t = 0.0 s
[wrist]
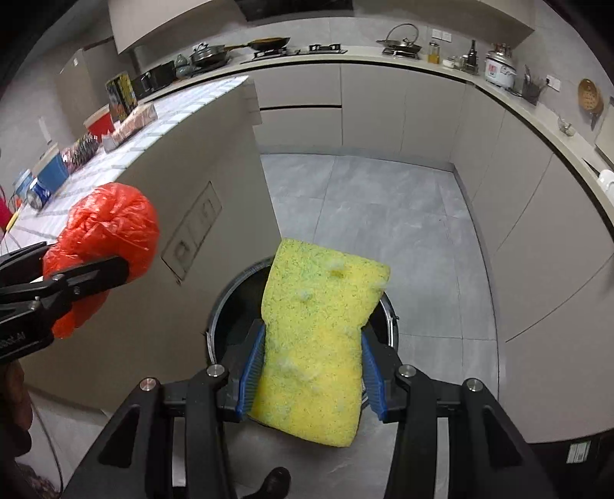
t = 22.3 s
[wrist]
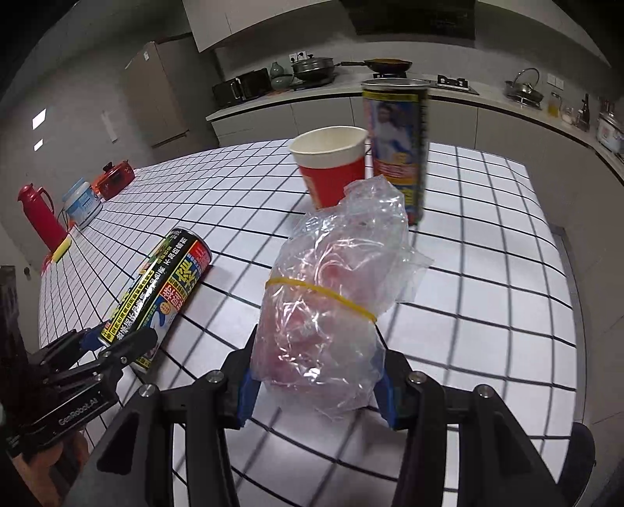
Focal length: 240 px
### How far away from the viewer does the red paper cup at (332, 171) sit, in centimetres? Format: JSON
{"value_cm": 18.2}

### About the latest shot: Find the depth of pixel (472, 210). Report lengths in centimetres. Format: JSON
{"value_cm": 20.8}

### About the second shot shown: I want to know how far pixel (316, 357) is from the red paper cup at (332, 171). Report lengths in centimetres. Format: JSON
{"value_cm": 15.1}

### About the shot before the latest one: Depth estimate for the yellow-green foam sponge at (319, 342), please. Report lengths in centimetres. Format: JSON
{"value_cm": 10.3}

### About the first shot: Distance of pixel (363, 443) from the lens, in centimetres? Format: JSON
{"value_cm": 68.1}

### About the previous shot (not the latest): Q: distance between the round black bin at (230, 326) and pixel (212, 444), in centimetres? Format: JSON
{"value_cm": 30.3}

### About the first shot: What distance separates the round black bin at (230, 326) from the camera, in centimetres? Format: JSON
{"value_cm": 32.9}

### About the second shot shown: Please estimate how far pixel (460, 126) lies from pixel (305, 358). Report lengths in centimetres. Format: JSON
{"value_cm": 151.3}

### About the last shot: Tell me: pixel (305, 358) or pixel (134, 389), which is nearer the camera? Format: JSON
{"value": "pixel (305, 358)"}

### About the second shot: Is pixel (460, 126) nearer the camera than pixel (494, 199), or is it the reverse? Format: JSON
{"value": "pixel (494, 199)"}

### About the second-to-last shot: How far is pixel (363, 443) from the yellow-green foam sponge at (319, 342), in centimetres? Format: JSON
{"value_cm": 88.2}

